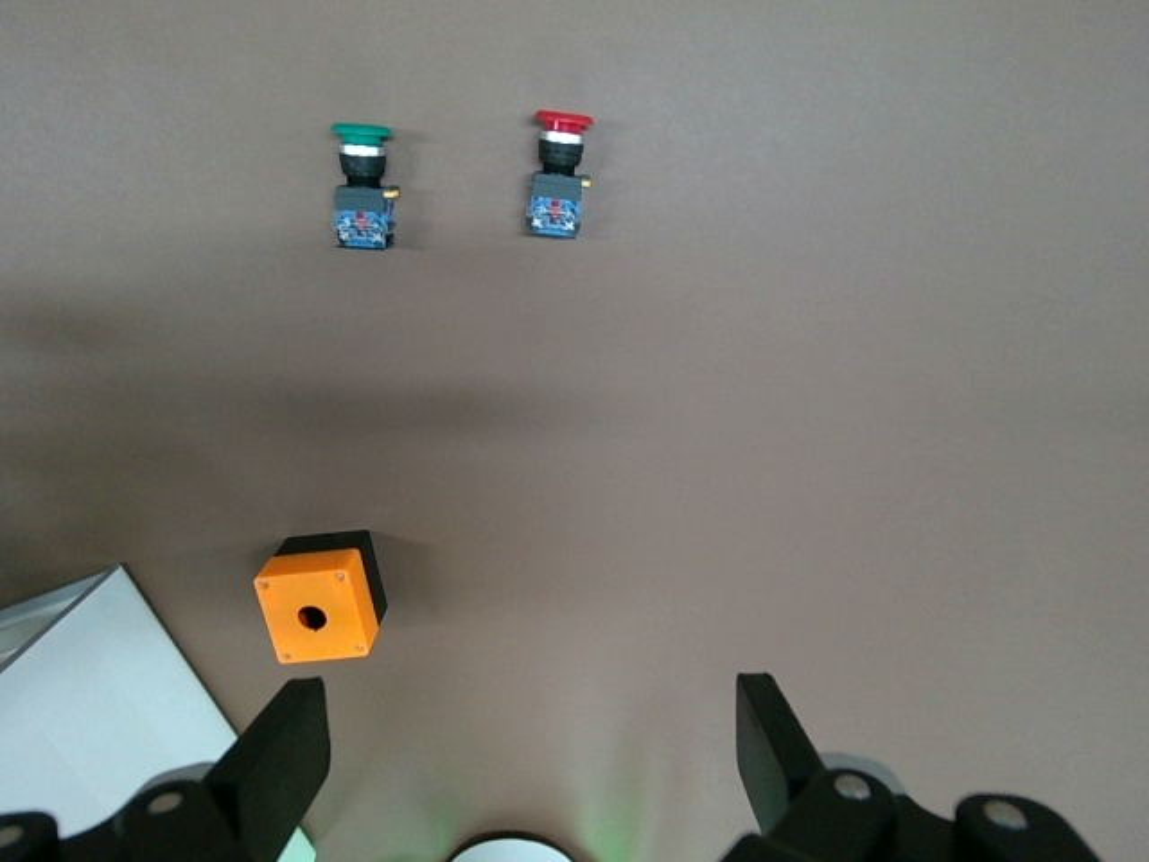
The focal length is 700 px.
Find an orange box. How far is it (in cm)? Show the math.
Position in the image: (320, 597)
Edge pixels: (312, 535), (328, 659)
Apparent size = √((328 - 312)² + (659 - 535)²) = 125 px
True size ≈ 9.9 cm
Distance from the camera = focal length · true size / apparent size = 700 · 9.9 / 125 = 55.4 cm
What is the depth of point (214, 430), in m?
0.539
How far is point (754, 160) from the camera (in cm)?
47.5
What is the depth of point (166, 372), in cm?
52.3
